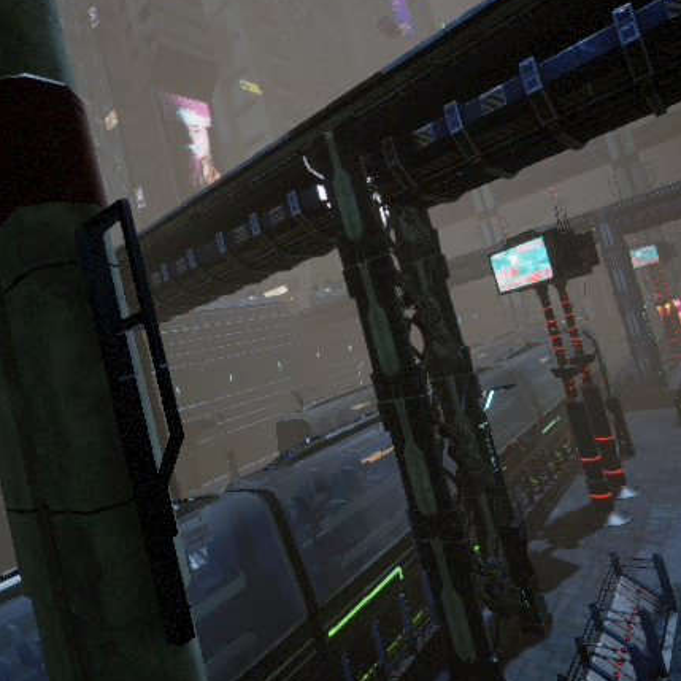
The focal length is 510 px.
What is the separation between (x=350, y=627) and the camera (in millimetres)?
11710

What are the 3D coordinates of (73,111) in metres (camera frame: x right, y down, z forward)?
(-2.37, -2.03, 4.21)

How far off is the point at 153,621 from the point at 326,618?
27.0ft

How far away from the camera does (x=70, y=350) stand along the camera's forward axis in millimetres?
3866

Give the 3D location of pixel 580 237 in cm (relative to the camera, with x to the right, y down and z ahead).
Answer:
(834, -368, 1921)

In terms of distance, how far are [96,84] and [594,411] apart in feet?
185

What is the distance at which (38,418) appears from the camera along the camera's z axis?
414cm

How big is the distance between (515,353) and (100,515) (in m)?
25.8

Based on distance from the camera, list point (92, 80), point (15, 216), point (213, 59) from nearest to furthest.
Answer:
point (15, 216)
point (92, 80)
point (213, 59)

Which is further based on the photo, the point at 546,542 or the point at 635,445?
the point at 635,445

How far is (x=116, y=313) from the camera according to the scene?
396cm

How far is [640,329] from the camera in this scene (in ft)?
115

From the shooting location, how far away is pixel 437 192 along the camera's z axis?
11492 mm

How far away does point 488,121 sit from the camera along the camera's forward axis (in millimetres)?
9478

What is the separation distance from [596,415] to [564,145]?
12.1m

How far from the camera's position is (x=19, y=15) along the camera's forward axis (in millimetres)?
4011

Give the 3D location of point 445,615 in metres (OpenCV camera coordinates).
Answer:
(2.10, 5.71, 11.02)

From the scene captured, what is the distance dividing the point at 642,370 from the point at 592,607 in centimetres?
2850

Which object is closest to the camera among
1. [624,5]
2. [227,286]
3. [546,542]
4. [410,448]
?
[624,5]

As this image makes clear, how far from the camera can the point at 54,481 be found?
4.11m

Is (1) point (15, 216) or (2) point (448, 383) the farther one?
(2) point (448, 383)

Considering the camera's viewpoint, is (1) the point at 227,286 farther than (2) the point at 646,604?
Yes

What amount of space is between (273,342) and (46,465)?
42.8 m
